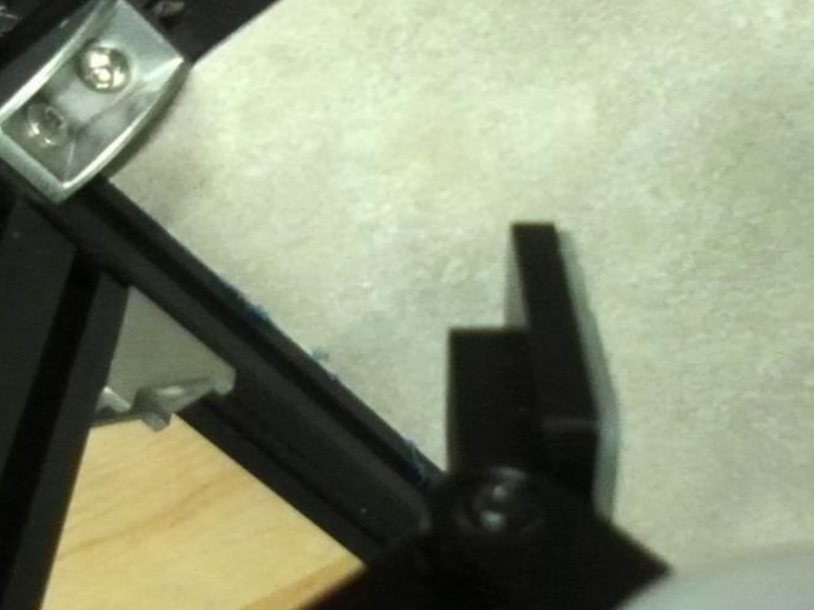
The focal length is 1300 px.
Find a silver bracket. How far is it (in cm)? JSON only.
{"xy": [91, 84], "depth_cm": 22.6}
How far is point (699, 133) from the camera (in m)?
0.24
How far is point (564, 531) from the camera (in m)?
0.10
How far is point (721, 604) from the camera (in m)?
0.08
